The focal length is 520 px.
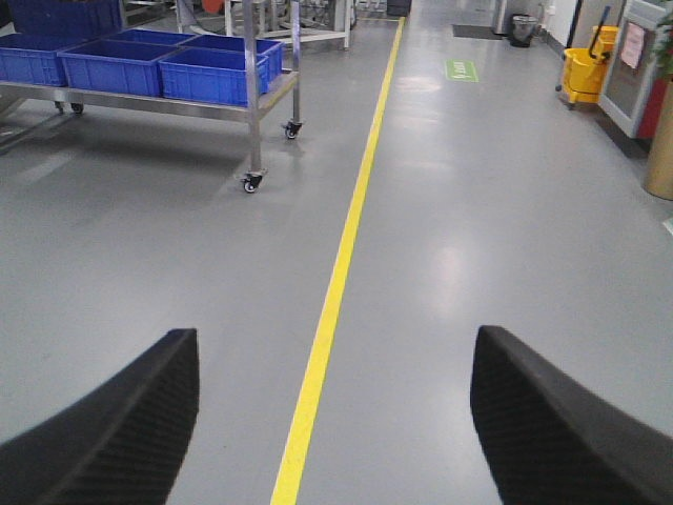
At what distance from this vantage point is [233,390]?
144.0 cm

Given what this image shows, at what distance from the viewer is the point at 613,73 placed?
10.974ft

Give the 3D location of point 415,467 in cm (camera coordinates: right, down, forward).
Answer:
(19.2, 56.0, 126.4)

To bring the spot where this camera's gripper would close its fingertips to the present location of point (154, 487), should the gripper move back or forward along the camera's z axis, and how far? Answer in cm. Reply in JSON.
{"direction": "back", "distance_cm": 2.7}

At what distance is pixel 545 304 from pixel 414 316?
479 millimetres

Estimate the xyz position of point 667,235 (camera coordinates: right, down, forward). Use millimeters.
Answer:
(1456, -3, 2310)

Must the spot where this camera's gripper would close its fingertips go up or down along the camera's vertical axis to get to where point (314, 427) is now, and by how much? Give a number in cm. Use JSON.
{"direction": "down", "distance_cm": 46.5}

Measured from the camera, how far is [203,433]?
1.318 metres

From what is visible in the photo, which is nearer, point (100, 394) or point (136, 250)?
point (100, 394)

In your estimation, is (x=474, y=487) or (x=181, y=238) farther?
(x=181, y=238)

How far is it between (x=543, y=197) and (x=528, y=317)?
991mm

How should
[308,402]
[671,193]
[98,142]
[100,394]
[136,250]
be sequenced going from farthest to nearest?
1. [98,142]
2. [671,193]
3. [136,250]
4. [308,402]
5. [100,394]

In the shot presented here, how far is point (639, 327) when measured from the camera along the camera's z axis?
1.757 metres

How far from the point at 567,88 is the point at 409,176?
1.883 metres

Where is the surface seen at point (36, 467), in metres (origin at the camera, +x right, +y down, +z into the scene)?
(-0.038, 0.029, 0.066)

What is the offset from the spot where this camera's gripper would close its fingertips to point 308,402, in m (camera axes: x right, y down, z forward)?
(-0.075, 0.423, 1.296)

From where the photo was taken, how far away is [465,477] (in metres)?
1.249

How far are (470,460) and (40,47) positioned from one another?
257.6cm

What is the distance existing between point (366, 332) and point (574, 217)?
1302 millimetres

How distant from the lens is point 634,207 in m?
2.520

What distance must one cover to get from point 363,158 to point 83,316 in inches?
66.16

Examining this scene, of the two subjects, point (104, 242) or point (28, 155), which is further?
point (28, 155)

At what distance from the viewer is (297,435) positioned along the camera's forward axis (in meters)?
1.327

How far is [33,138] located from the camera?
2853mm

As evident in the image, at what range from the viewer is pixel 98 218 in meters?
2.184

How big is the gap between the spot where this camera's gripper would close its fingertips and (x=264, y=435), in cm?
130.4

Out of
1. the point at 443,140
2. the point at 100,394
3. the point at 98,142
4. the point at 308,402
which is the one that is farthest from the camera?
the point at 443,140
